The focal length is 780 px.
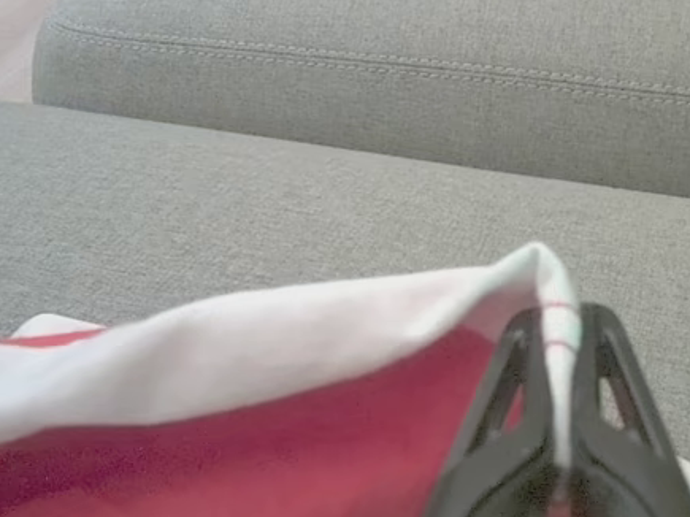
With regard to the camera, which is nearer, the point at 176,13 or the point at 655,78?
the point at 655,78

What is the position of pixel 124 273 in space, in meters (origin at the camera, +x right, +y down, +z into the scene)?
(-0.073, 0.005, 0.299)

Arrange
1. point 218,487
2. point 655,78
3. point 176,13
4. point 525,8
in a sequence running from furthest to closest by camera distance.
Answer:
point 176,13
point 525,8
point 655,78
point 218,487

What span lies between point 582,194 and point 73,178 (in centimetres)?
21.1

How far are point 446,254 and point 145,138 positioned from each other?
0.562ft

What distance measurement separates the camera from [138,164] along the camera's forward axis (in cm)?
36.9

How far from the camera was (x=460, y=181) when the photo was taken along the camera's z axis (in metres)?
0.340

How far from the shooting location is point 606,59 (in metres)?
0.438

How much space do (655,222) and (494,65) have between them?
19.6 cm

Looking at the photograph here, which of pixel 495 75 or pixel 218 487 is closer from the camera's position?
pixel 218 487

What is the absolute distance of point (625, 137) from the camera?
433 mm

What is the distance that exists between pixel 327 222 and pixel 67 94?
1.061ft

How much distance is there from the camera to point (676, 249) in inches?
10.79

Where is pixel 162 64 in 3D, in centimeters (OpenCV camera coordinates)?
(-11.0, -12.2, 53.6)

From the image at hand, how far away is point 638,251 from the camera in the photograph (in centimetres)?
27.4

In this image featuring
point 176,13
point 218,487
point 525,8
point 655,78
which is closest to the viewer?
point 218,487

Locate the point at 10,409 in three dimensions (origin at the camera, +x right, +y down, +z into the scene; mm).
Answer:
(-67, 31, 182)

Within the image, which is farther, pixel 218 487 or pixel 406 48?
pixel 406 48

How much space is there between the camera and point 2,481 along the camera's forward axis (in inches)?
8.41

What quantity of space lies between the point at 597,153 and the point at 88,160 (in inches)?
10.28

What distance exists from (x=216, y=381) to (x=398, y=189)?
0.179 m

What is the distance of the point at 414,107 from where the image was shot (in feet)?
1.562

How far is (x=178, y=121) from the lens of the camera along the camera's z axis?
1.771ft
